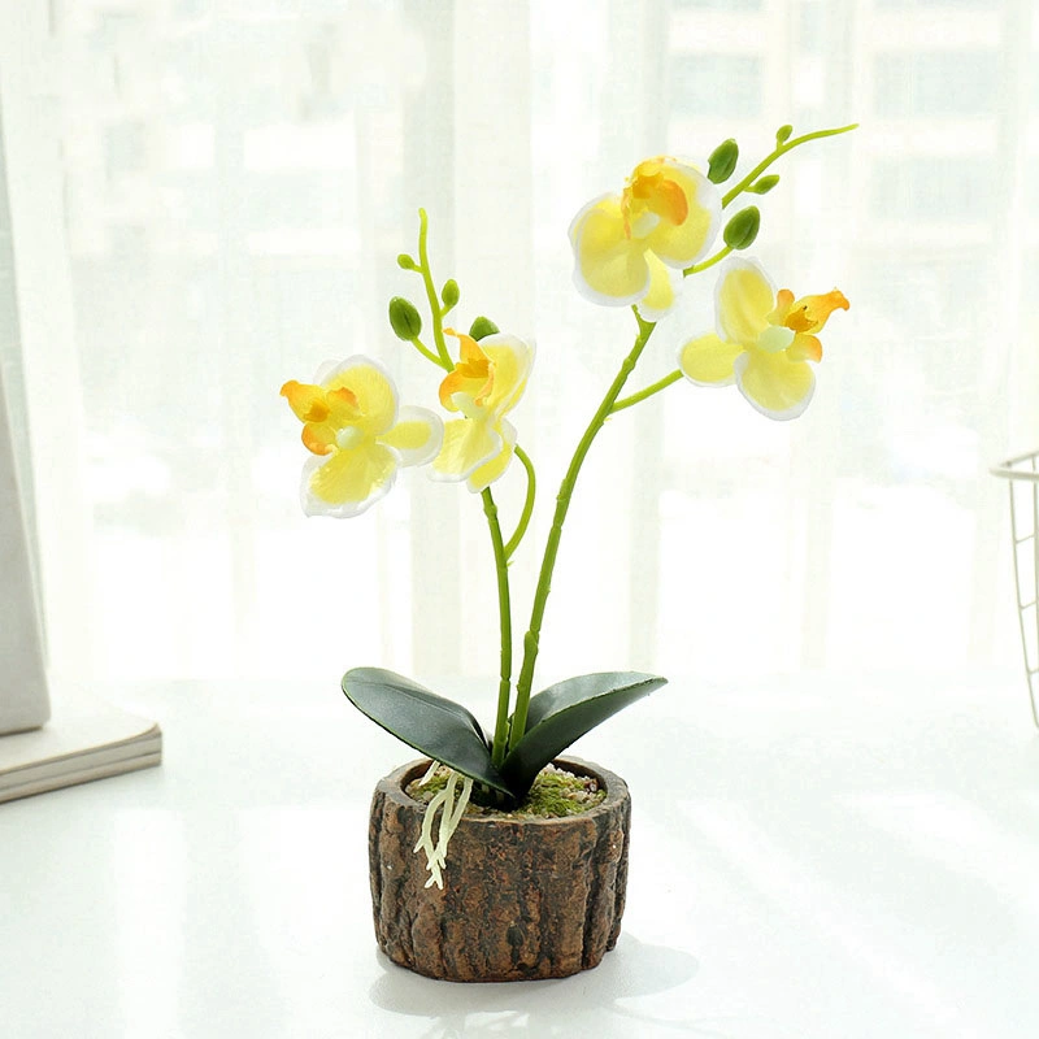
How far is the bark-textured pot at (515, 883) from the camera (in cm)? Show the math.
Edges: (368, 867), (629, 867)
Real size ~ 11.5 cm
Apparent size = 629 - 368 = 261 px
Focal length ~ 1310 px
Depth = focal length * real size / apparent size = 1310 * 11.5 / 261 = 57.7 cm
